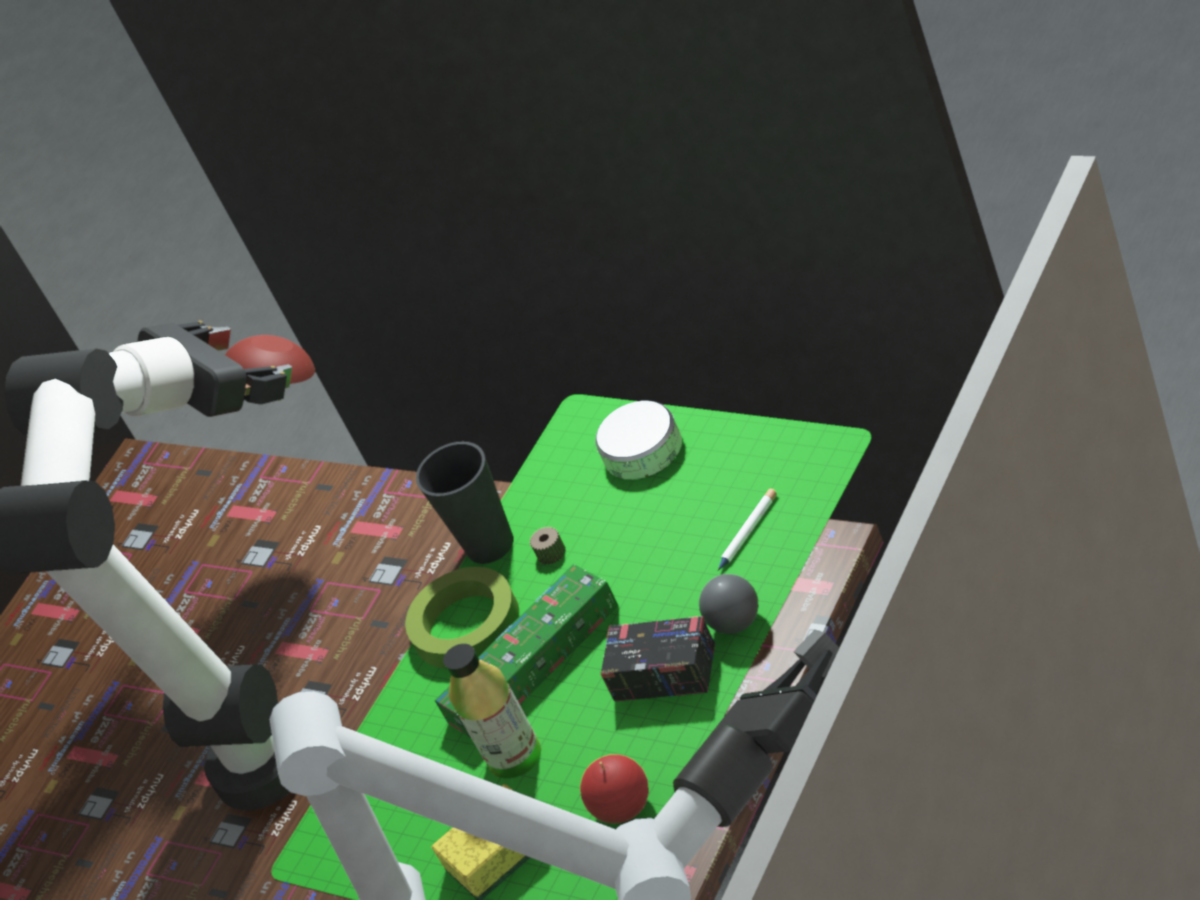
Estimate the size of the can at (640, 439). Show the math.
Actual size ≈ 8.3 cm
Edge pixels: (601, 457), (676, 423)
Size in pixels = √((676 − 601)² + (457 − 423)²) = 82 px
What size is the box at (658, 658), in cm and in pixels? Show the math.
Actual size ≈ 10.5 cm
Edge pixels: (602, 664), (713, 653)
Size in pixels = √((713 − 602)² + (664 − 653)²) = 112 px
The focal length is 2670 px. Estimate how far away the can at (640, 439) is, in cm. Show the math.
Distance = focal length × actual size / size in pixels = 2670 × 8.3 / 82 = 270.3 cm
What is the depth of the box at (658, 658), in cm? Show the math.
Distance = focal length × actual size / size in pixels = 2670 × 10.5 / 112 = 250.3 cm
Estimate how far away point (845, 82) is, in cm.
259.5
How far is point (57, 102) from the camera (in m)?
5.511
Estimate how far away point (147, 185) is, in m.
5.179
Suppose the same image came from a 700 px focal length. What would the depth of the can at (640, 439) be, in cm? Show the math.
Distance = focal length × actual size / size in pixels = 700 × 8.3 / 82 = 70.9 cm
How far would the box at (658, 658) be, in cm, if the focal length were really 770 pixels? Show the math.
Distance = focal length × actual size / size in pixels = 770 × 10.5 / 112 = 72.2 cm
